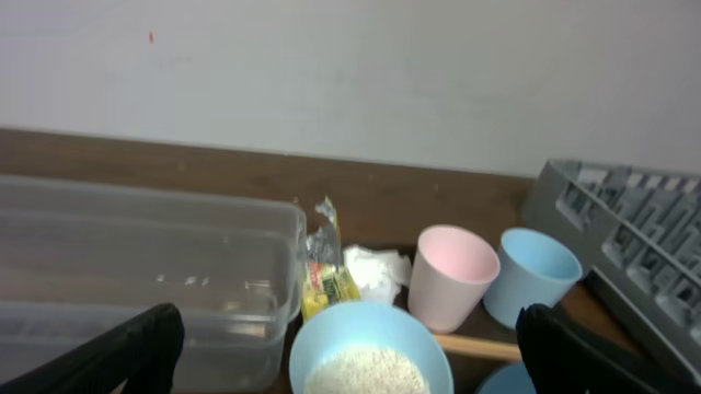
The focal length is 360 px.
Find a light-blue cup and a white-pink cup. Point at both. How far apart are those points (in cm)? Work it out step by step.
Light-blue cup: pixel (533, 280), depth ≈ 32.1 cm
White-pink cup: pixel (456, 262), depth ≈ 35.5 cm
Offset across the image ≈ 6.2 cm
Depth offset = 35.5 − 32.1 = 3.4 cm
Distance = √(offset across the image² + depth offset²) = √(6.2² + 3.4²) = 7.1 cm
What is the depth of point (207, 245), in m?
0.335
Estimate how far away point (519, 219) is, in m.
0.566
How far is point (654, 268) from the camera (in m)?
0.371
